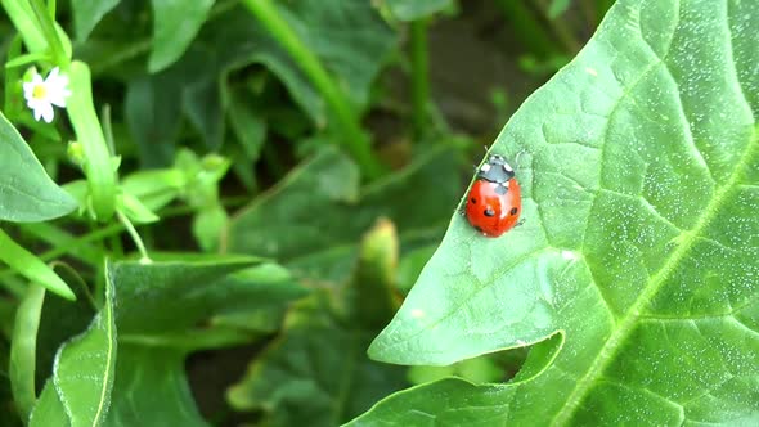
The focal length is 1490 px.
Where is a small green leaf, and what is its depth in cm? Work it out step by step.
Pixel: (192, 292)
Endpoints: (120, 300), (297, 287)
Size in pixels = √((297 − 120)² + (300 − 287)²) = 177 px
Real size ≈ 2.0 cm
Depth = focal length × real size ÷ size in pixels = 1490 × 2.0 ÷ 177 = 16.8 cm
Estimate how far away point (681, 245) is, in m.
0.148
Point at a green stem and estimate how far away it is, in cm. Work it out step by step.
Pixel: (91, 143)
Endpoints: (75, 61), (108, 219)
Size in pixels = √((108 − 75)² + (219 − 61)²) = 161 px
Real size ≈ 1.7 cm
Depth = focal length × real size ÷ size in pixels = 1490 × 1.7 ÷ 161 = 15.7 cm
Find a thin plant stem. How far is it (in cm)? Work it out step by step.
Pixel: (420, 77)
Endpoints: (418, 19), (421, 139)
Size in pixels = √((421 − 418)² + (139 − 19)²) = 120 px
Real size ≈ 1.8 cm
Depth = focal length × real size ÷ size in pixels = 1490 × 1.8 ÷ 120 = 22.4 cm
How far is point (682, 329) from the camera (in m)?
0.149
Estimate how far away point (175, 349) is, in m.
0.190
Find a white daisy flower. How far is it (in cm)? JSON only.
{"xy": [46, 94], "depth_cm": 15.1}
